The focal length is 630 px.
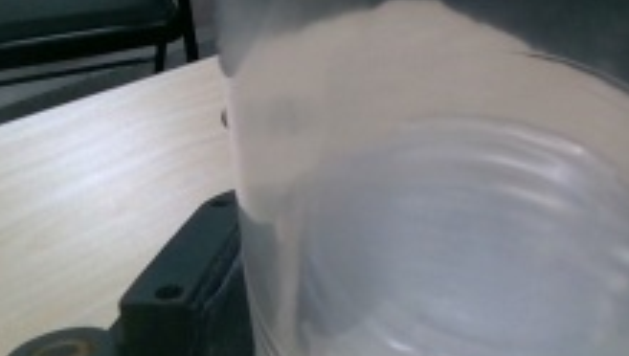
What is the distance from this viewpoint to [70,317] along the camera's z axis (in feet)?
0.96

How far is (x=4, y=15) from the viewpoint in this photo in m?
1.01

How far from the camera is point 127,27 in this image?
1056 millimetres

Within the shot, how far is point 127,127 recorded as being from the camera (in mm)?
407

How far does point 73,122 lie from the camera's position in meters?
0.41

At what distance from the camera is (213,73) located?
46.3cm

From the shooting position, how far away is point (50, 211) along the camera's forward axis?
34.6 cm

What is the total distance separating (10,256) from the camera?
0.32 m
